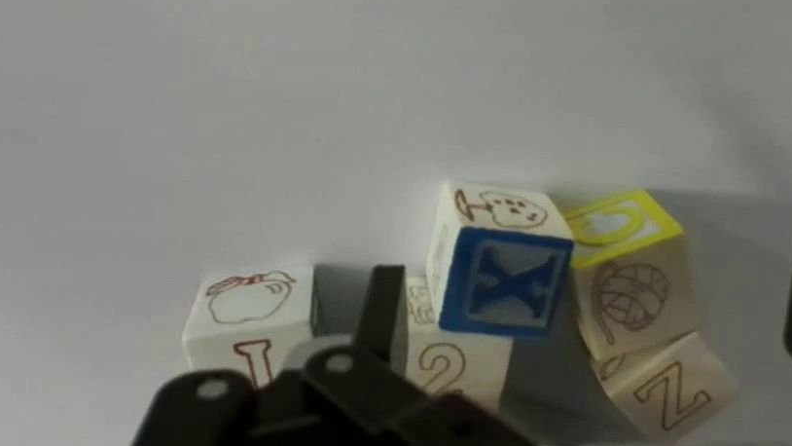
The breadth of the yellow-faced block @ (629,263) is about 0.029m.
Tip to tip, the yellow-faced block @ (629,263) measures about 0.041m.
